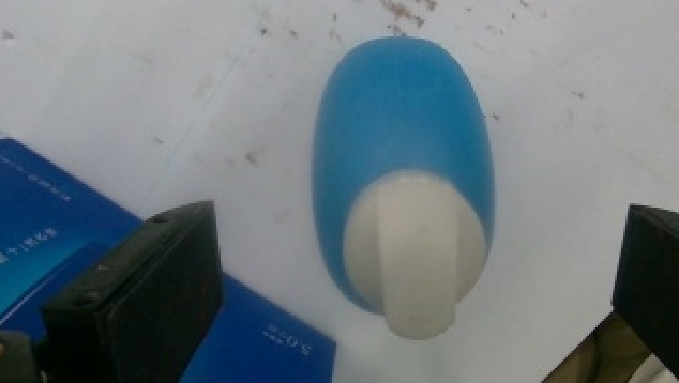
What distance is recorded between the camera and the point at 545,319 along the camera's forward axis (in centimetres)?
31.8

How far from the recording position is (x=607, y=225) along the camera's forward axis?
298 mm

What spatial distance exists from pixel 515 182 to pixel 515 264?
0.188 feet

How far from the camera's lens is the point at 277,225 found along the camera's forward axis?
0.307 m

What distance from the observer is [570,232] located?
300 millimetres

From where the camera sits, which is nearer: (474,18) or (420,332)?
(420,332)

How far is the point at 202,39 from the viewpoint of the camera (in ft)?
0.919

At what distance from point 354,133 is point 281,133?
0.176 meters

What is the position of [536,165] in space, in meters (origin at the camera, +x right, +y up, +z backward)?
(0.126, 0.016, -0.289)

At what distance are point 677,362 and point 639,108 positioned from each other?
0.826 ft

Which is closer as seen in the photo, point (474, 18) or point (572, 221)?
point (474, 18)

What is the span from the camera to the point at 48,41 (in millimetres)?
285

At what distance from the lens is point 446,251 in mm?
98

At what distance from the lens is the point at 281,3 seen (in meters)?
0.272

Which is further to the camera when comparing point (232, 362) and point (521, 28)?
point (521, 28)

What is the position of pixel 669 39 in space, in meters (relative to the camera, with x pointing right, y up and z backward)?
(0.198, 0.092, -0.265)

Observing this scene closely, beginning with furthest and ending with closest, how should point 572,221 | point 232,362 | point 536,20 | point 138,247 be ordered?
point 572,221, point 536,20, point 232,362, point 138,247

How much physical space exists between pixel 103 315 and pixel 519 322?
1.018 feet

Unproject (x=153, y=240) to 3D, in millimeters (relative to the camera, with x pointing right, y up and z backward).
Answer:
(-32, -9, -83)

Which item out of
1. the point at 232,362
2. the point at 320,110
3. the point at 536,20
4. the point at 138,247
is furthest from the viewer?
the point at 536,20

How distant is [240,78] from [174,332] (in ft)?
0.735

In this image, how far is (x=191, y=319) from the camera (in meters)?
0.089

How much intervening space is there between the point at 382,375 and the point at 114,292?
29.9cm
